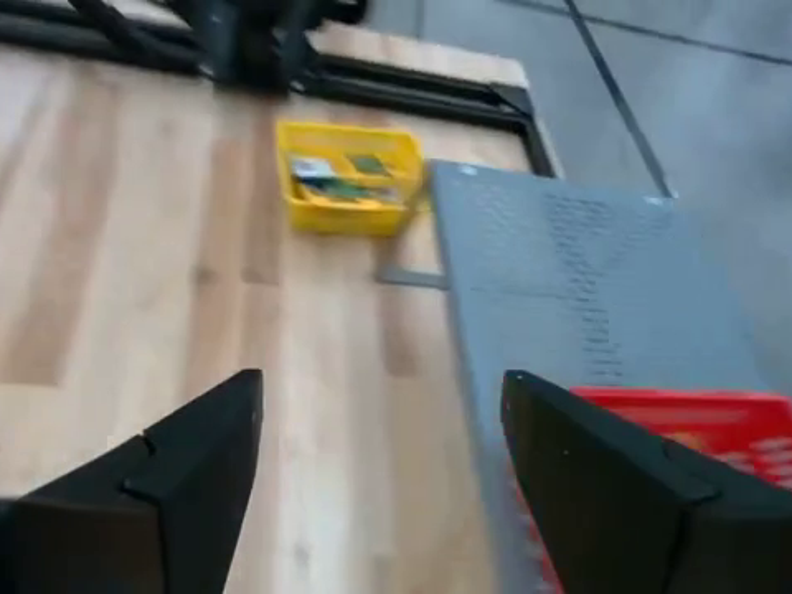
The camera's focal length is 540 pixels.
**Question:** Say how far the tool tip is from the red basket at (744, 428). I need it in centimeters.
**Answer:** 32.9

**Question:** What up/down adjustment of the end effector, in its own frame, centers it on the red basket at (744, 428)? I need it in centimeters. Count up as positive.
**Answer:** -13.2

